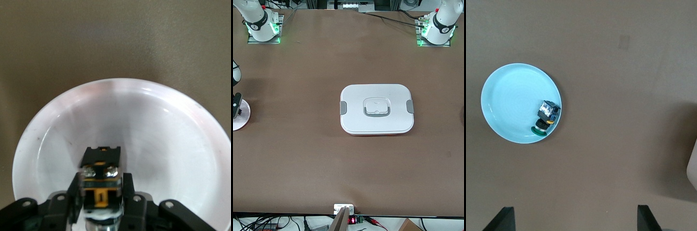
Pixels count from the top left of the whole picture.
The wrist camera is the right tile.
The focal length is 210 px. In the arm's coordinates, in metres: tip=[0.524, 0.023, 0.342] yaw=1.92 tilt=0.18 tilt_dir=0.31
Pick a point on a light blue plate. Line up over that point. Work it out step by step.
Light blue plate: pixel (508, 102)
Where the gripper would land: (586, 118)
Gap right in the picture ≈ -0.185 m
Gap up in the picture ≈ 0.043 m
Picture right, in the arm's axes = (cos(yaw), sin(yaw)) = (cos(1.92), sin(1.92)) = (-0.342, 0.940)
Picture up, in the arm's axes = (-sin(yaw), cos(yaw)) = (-0.940, -0.342)
Move = gap right × picture right + gap up × picture up = -0.185 × (-0.342, 0.940) + 0.043 × (-0.940, -0.342) = (0.023, -0.189) m
New position = tip + move = (0.524, 0.023) + (0.023, -0.189) = (0.547, -0.166) m
Distance to move = √(0.023² + (-0.189)²) = 0.190 m
Lined up before the move (within 0.02 m)? 0.190 ≥ 0.02, so no
